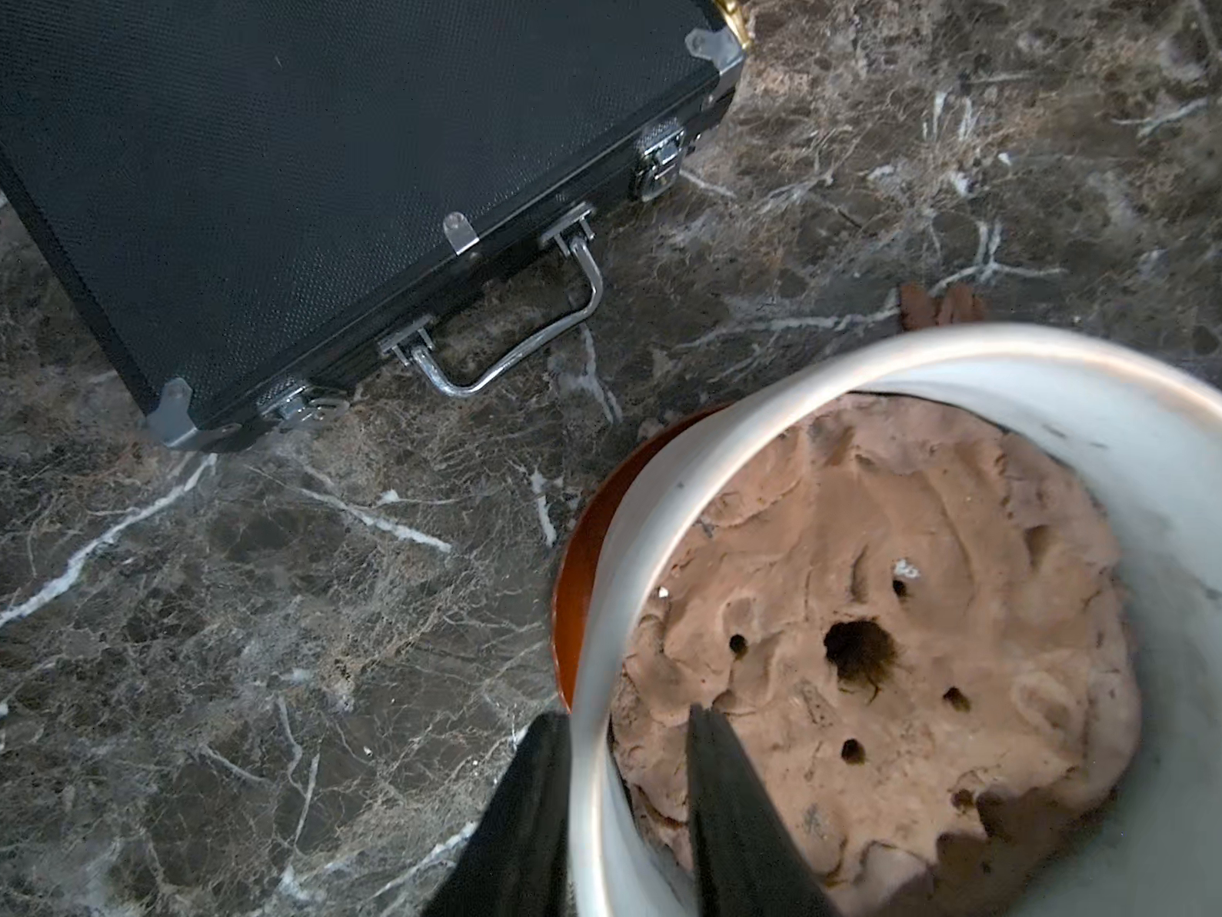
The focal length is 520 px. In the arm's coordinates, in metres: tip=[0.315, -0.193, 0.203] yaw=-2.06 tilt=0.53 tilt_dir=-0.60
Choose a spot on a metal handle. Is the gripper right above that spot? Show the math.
Metal handle: pixel (412, 345)
Going straight down, the gripper lands at: (608, 561)
Gap right in the image ≈ -0.097 m
Gap up in the image ≈ 0.106 m
Image right, in the arm's axes = (cos(yaw), sin(yaw)) = (cos(-2.06), sin(-2.06)) = (-0.470, -0.883)
Image up, in the arm's axes = (-sin(yaw), cos(yaw)) = (0.883, -0.470)
Move = gap right · image right + gap up · image up = -0.097 · (-0.470, -0.883) + 0.106 · (0.883, -0.470) = (0.139, 0.036) m
Target = tip + move = (0.315, -0.193) + (0.139, 0.036) = (0.454, -0.157) m
Distance to move = √(0.139² + 0.036²) = 0.144 m
Lined up (within 0.02 m)? 0.144 ≥ 0.02, so no
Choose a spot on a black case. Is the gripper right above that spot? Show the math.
Black case: pixel (253, 161)
Going straight down, the gripper lands at: (608, 561)
Gap right in the image ≈ -0.151 m
Gap up in the image ≈ 0.170 m
Image right, in the arm's axes = (cos(yaw), sin(yaw)) = (cos(-2.06), sin(-2.06)) = (-0.470, -0.883)
Image up, in the arm's axes = (-sin(yaw), cos(yaw)) = (0.883, -0.470)
Move = gap right · image right + gap up · image up = -0.151 · (-0.470, -0.883) + 0.170 · (0.883, -0.470) = (0.221, 0.053) m
Target = tip + move = (0.315, -0.193) + (0.221, 0.053) = (0.536, -0.140) m
Distance to move = √(0.221² + 0.053²) = 0.227 m
Lined up (within 0.02 m)? 0.227 ≥ 0.02, so no
